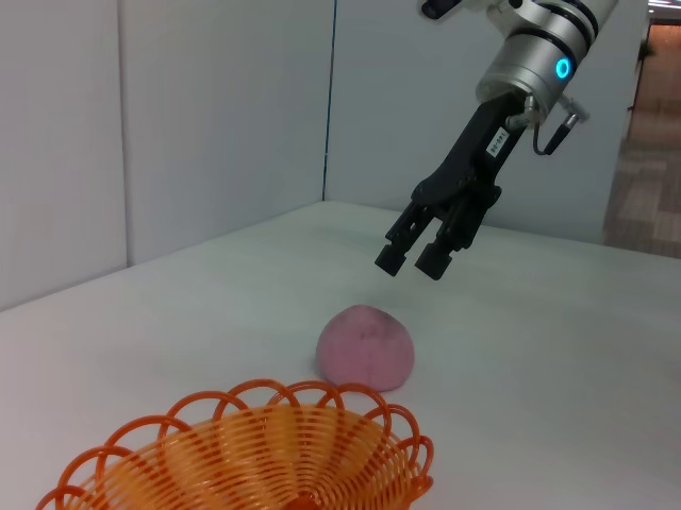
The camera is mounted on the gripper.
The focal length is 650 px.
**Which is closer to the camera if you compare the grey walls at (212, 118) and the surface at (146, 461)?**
surface at (146, 461)

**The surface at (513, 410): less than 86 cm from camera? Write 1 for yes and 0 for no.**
1

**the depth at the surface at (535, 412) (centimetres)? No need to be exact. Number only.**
40

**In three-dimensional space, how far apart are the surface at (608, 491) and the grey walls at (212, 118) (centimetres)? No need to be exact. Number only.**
51

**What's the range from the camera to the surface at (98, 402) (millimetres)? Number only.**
385

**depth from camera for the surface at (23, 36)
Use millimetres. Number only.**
471

